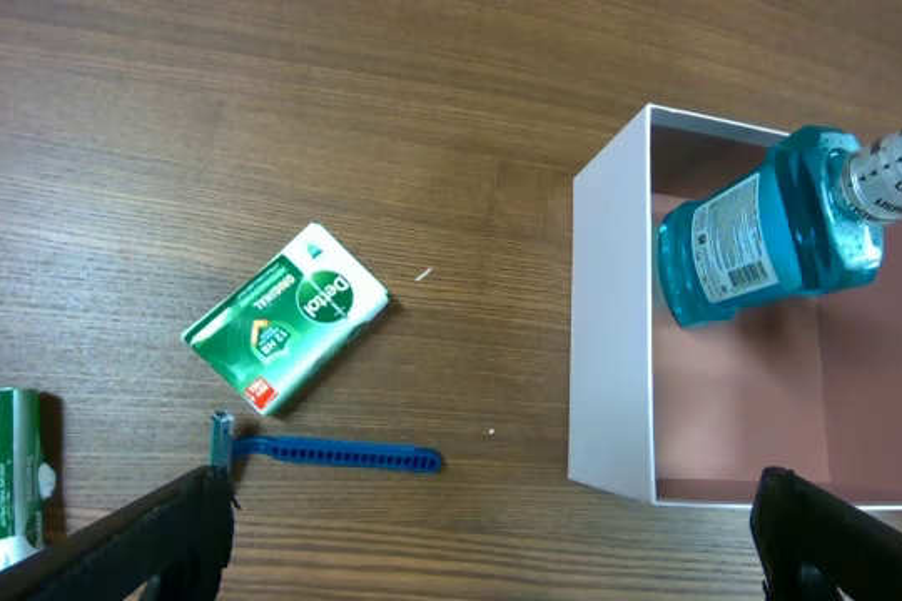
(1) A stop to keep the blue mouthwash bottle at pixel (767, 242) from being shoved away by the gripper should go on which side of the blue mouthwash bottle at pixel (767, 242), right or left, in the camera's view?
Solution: right
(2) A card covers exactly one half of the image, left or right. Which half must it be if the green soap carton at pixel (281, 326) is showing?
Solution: right
